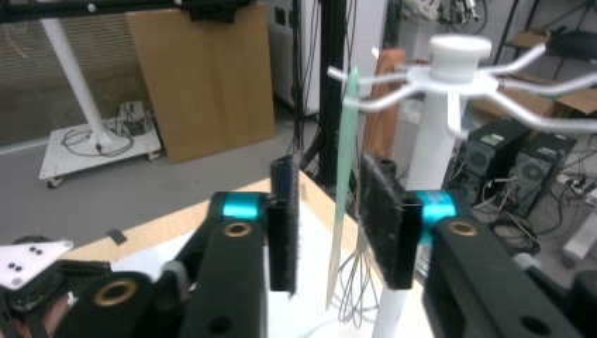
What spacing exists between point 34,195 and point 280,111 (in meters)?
1.685

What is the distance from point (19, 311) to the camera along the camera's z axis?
0.311 metres

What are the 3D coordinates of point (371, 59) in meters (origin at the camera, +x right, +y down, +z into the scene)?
(0.561, -0.844, 2.381)

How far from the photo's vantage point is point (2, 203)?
1668 mm

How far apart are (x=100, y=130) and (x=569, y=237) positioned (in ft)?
8.696

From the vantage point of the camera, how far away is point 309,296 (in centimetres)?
50.1

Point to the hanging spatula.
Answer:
[342,183]

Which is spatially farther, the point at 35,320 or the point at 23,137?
the point at 23,137

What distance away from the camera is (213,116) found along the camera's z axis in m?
1.900

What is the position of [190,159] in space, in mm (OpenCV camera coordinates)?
(-700, -54, 1978)

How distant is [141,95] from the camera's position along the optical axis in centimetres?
231.0

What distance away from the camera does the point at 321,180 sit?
1669mm

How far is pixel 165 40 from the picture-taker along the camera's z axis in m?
1.557

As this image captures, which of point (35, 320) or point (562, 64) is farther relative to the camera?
point (562, 64)

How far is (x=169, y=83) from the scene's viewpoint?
1689 mm

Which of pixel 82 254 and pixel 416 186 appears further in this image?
pixel 82 254

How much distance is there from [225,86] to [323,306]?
1599mm

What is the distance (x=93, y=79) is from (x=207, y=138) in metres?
0.952
